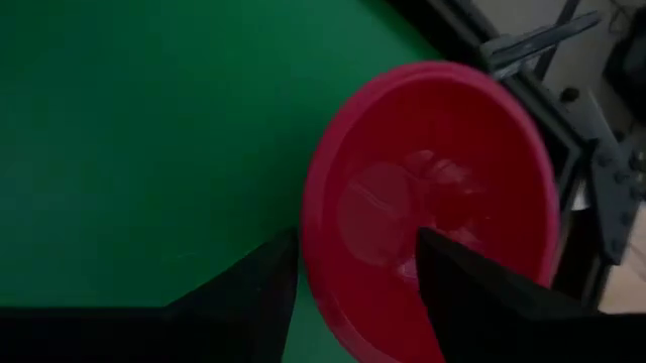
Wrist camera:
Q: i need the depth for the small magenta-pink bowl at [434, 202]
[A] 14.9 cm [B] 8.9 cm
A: A
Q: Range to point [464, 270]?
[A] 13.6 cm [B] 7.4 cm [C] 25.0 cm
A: B
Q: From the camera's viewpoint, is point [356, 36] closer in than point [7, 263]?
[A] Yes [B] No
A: B
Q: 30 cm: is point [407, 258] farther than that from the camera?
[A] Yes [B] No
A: B
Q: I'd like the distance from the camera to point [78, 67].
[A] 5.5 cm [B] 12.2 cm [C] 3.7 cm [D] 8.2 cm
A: B
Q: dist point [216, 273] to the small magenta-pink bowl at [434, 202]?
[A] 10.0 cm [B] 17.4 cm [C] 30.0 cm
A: A
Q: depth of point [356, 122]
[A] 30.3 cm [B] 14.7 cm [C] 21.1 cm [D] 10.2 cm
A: D
